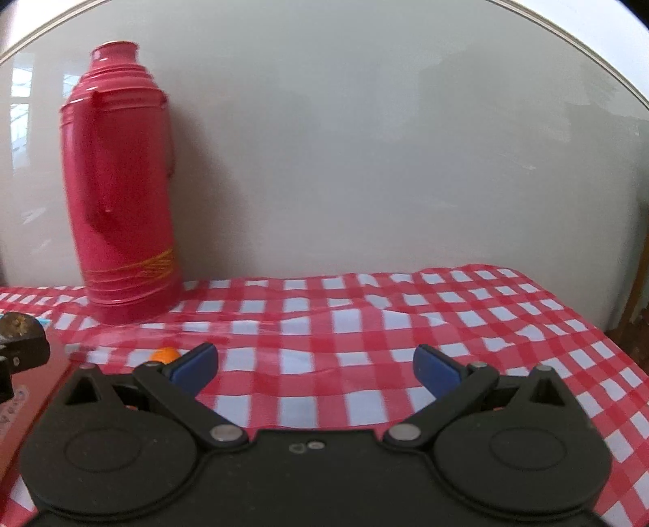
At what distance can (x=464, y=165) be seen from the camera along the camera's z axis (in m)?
0.45

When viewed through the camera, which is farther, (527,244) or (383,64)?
(527,244)

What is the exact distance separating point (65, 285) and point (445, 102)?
2.588ft

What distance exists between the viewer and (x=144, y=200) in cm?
31.3

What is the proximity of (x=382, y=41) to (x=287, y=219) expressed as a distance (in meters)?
0.33

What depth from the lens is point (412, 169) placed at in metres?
0.45

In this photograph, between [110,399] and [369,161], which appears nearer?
[110,399]

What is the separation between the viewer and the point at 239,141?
1.343ft

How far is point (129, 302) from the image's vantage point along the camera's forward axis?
1.071 ft

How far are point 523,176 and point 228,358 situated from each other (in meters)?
0.58

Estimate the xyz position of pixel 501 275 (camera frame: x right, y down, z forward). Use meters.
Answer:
(0.339, 0.001, 0.478)

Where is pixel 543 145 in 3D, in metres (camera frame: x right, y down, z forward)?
(0.453, -0.259, 0.434)

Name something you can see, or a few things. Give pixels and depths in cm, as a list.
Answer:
- red-and-white checked tablecloth (365, 324): 33.4 cm

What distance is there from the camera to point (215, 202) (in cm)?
44.1

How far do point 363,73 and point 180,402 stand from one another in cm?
47.4

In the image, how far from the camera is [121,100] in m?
0.24

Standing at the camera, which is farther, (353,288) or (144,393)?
(353,288)

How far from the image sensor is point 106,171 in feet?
0.84
